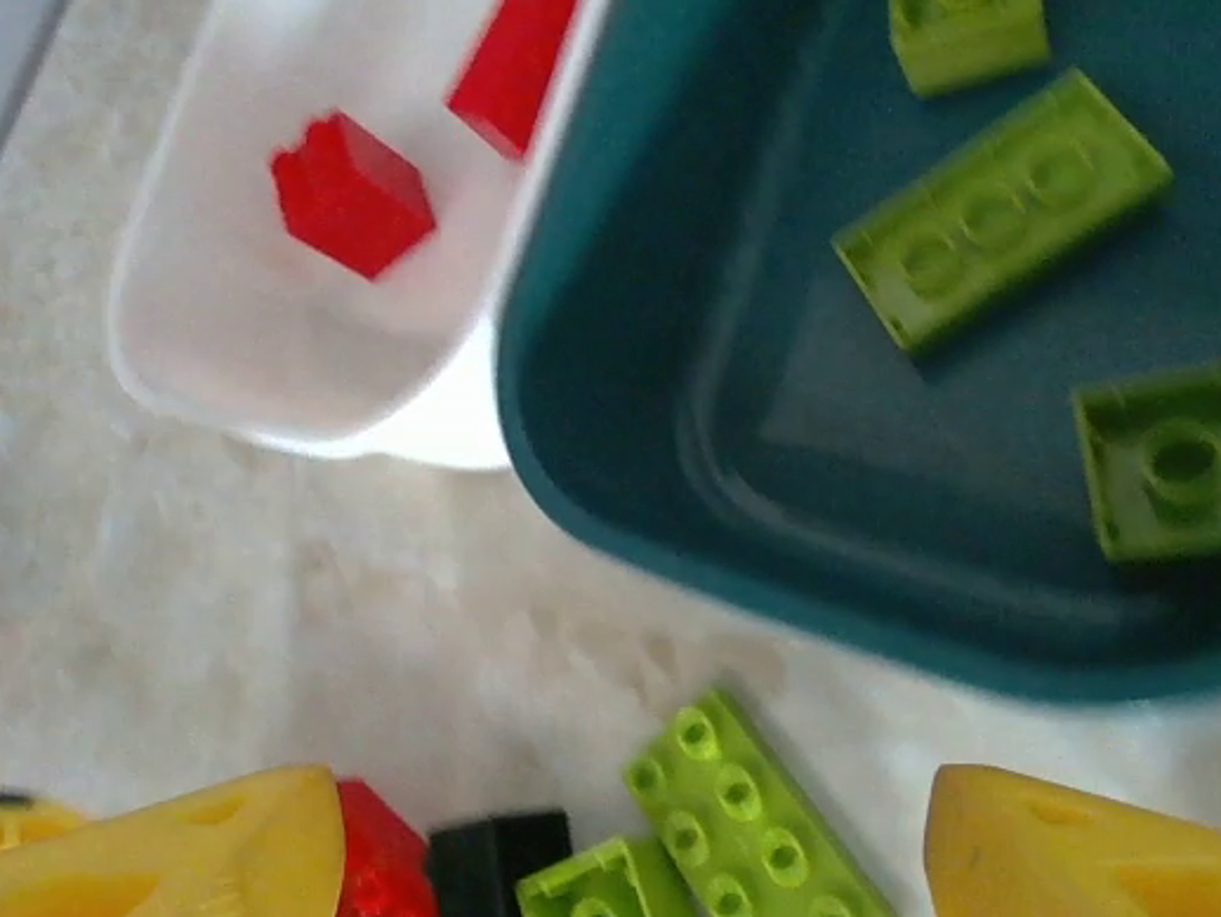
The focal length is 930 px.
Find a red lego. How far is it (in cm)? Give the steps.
Pixel: (354, 199)
Endpoints: (313, 248), (387, 147)
Size in pixels = sqrt((387 - 313)^2 + (248 - 147)^2) = 125 px
True size ≈ 4.1 cm
Depth = focal length * true size / size in pixels = 930 * 4.1 / 125 = 30.5 cm
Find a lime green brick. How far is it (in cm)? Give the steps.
Pixel: (795, 906)
Endpoints: (696, 893), (811, 806)
Size in pixels = sqrt((811 - 696)^2 + (893 - 806)^2) = 144 px
True size ≈ 3.2 cm
Depth = focal length * true size / size in pixels = 930 * 3.2 / 144 = 20.7 cm
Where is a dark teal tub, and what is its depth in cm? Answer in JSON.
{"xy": [720, 423], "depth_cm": 23.7}
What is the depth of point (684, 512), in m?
0.225
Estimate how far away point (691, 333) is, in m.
0.240
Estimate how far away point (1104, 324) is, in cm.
19.8
